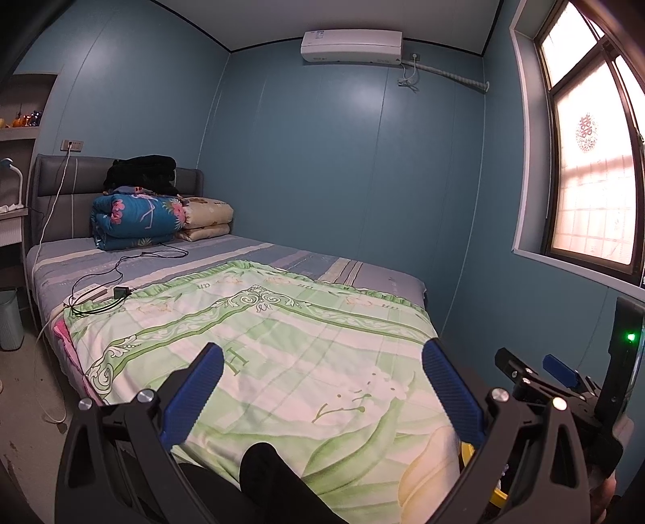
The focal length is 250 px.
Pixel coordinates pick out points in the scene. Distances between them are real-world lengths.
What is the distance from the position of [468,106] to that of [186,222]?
94.97 inches

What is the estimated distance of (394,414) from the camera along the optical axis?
38.0cm

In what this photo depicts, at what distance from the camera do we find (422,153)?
163.3cm

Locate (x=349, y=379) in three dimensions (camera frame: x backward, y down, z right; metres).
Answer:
(-0.492, 0.225, 0.058)

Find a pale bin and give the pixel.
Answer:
(9,322)

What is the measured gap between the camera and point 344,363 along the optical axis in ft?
1.819

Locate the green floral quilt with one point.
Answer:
[281, 342]

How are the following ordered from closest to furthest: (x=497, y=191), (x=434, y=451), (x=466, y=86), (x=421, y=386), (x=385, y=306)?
(x=434, y=451)
(x=421, y=386)
(x=385, y=306)
(x=497, y=191)
(x=466, y=86)

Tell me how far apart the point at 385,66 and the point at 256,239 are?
6.553ft

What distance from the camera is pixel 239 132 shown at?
6.760ft

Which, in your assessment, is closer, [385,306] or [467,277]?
[385,306]

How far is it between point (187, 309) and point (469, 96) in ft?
7.799

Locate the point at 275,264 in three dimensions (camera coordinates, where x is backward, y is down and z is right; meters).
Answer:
(-1.482, -0.057, -0.282)

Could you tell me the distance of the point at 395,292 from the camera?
4.214 ft

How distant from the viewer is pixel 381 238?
6.121ft

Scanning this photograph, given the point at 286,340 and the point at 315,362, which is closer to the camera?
the point at 315,362

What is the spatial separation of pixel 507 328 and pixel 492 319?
0.180 metres

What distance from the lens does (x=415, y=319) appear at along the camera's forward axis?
2.690 ft

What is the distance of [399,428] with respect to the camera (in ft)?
1.140
